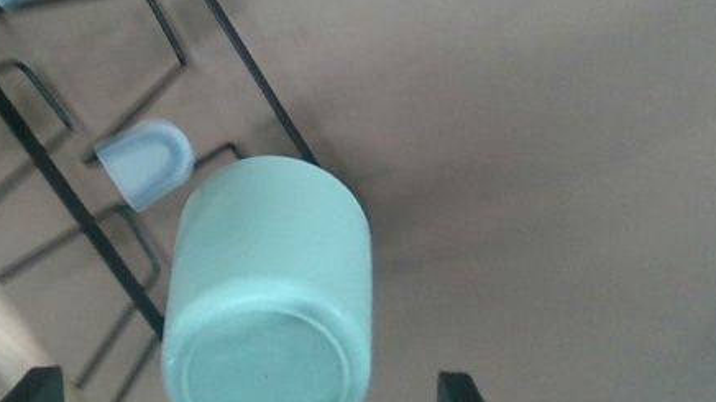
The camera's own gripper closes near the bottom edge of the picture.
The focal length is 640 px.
[INFO] end effector to the mint green cup axial (inches): 0.8
